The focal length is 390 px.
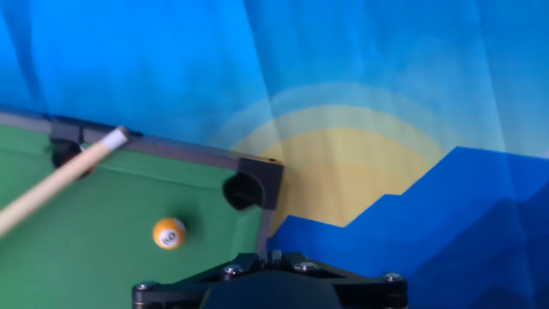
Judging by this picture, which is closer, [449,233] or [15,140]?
[15,140]

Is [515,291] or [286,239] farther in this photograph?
[515,291]

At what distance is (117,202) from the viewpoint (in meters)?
0.335

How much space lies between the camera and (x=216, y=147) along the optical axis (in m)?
0.392

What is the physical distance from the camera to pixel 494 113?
411mm

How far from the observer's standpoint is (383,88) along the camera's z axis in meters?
0.400

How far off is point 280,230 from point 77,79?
0.821 feet

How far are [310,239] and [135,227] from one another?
0.570 feet

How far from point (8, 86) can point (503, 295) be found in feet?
1.830

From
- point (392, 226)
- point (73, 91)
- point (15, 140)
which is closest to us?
point (15, 140)

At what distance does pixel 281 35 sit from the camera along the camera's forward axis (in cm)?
38.7

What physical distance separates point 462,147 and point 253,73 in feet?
0.765

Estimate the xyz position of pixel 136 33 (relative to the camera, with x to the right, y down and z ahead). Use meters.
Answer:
(-0.136, -0.114, 0.377)

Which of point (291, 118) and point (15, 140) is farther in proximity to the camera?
point (291, 118)

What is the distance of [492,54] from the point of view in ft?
1.327

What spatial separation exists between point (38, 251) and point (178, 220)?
0.400ft

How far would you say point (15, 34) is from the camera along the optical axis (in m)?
0.369

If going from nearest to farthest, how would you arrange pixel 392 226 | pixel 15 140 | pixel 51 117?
pixel 15 140, pixel 51 117, pixel 392 226

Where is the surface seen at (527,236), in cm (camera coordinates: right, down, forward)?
(27.5, 9.4, 42.7)

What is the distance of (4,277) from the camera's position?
0.333 meters

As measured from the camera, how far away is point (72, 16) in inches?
14.62

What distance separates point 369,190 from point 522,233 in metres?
0.179

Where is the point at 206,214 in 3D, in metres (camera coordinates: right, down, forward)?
(-0.062, 0.055, 0.341)
